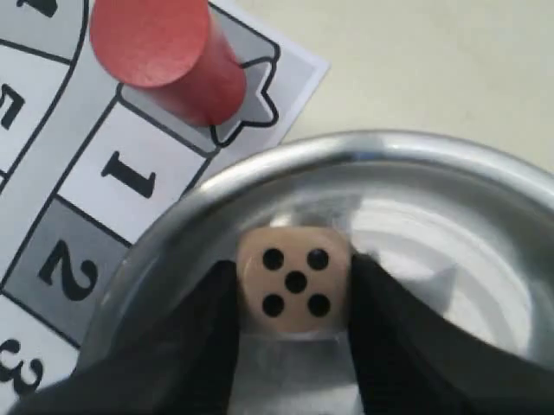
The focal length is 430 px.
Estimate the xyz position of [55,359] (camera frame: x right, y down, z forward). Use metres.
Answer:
(-0.089, 0.068, 0.174)

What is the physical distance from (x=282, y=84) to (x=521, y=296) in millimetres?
118

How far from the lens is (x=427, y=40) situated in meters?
0.164

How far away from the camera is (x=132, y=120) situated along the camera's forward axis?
174 millimetres

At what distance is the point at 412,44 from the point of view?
0.165 m

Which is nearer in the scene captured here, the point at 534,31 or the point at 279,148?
the point at 279,148

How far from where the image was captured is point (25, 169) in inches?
6.98

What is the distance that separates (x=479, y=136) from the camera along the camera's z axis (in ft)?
0.530

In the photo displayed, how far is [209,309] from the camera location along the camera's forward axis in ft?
0.287

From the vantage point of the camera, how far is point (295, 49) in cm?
16.8

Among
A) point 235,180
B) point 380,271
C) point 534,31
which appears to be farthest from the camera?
point 534,31

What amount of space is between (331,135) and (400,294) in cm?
5.1

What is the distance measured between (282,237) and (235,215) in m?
0.034

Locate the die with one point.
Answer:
(294, 280)

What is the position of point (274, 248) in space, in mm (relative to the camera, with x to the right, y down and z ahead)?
(0, 16, 116)

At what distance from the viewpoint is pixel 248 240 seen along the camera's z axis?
0.116m

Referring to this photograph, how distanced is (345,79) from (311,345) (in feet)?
0.340

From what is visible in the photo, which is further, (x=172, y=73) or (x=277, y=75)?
(x=277, y=75)
